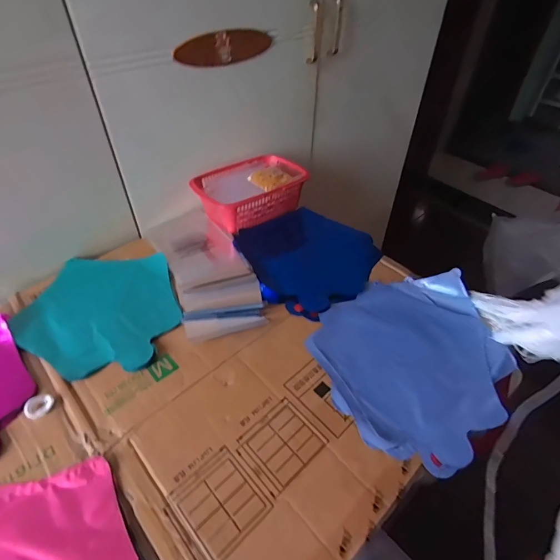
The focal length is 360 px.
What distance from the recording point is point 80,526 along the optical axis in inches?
13.51

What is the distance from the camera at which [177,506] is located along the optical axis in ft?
1.188

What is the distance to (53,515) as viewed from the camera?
1.148ft

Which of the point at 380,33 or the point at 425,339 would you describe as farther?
the point at 380,33

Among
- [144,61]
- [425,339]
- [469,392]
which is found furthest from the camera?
[144,61]

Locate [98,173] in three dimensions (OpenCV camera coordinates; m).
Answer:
(-0.339, -0.198, 0.673)

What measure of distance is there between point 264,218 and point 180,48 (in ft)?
1.029

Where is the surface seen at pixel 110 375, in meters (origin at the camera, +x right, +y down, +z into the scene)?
(-0.219, 0.123, 0.466)

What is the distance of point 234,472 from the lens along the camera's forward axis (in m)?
0.386

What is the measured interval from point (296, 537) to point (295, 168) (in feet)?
2.057

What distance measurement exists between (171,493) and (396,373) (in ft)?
0.999

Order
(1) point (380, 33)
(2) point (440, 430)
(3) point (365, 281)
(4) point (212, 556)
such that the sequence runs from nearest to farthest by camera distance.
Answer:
(4) point (212, 556)
(2) point (440, 430)
(3) point (365, 281)
(1) point (380, 33)

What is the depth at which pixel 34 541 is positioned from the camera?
0.334m

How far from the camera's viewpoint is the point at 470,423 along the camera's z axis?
0.434m

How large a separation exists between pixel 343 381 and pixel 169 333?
0.251 meters

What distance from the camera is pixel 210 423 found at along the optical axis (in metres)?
0.419

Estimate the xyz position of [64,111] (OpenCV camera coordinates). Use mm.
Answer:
(-381, -298, 639)

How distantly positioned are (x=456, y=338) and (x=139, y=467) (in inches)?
17.71

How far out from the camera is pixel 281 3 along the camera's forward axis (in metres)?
0.694

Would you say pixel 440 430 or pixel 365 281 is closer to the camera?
pixel 440 430

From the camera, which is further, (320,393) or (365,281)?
(365,281)

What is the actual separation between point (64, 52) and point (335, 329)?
650mm

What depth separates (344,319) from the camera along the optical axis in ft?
1.757
